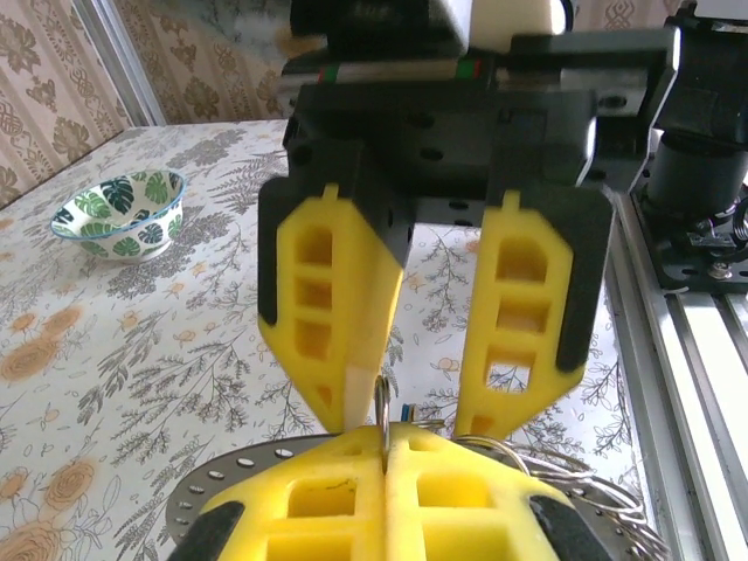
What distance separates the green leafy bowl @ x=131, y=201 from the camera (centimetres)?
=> Its depth is about 47.6 centimetres.
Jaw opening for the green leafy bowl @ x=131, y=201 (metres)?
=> Around 0.120 metres, I'd say.
